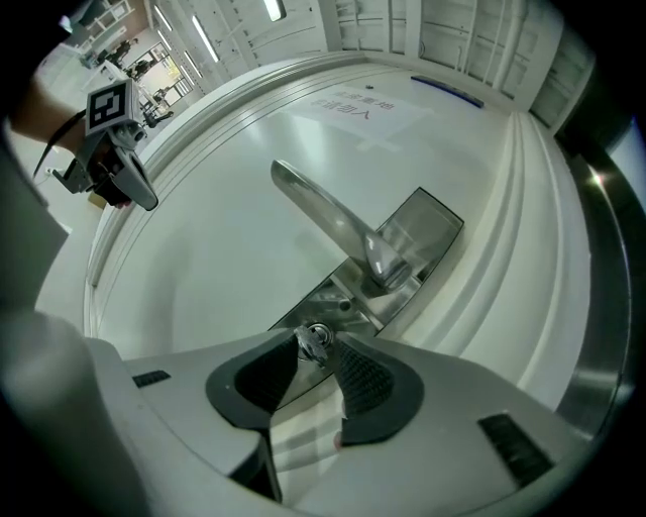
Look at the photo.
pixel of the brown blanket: brown blanket not found
